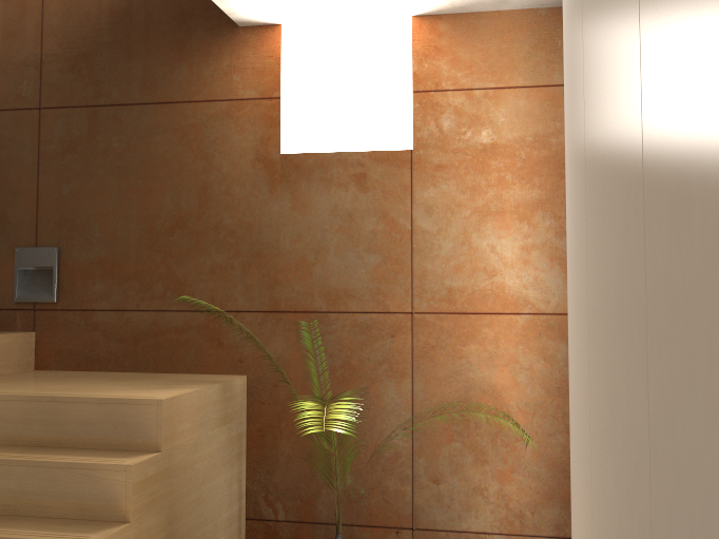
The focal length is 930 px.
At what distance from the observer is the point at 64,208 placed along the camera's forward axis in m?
4.39

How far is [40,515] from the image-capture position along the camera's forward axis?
3022 mm

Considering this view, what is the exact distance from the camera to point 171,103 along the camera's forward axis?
170 inches

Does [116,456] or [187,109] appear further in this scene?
[187,109]

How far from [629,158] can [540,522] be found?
10.8 ft

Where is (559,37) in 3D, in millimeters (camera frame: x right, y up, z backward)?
(855, 995, -4010)

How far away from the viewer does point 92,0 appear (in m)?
4.39

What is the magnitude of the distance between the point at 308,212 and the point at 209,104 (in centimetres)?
69

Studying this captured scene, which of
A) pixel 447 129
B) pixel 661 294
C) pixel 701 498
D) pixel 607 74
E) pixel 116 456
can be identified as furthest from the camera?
pixel 447 129

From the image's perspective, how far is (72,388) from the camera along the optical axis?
3.55 m

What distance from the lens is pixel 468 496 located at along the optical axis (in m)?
4.03

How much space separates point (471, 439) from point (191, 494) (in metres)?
1.23

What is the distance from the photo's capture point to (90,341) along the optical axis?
14.3 ft

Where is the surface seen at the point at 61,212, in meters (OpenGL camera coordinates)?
(-1.42, 0.27, -4.39)

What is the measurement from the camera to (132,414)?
3243mm

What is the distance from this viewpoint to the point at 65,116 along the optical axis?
4.40 meters

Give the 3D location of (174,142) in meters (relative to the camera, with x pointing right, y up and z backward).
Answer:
(-0.86, 0.59, -4.30)

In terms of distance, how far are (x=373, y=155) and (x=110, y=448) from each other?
67.3 inches

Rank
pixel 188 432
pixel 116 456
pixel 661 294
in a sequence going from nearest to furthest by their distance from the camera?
pixel 661 294 < pixel 116 456 < pixel 188 432

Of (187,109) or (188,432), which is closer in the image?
(188,432)

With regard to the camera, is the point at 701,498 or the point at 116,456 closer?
the point at 701,498

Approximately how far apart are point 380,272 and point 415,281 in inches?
6.3

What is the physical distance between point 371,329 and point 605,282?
2883 millimetres
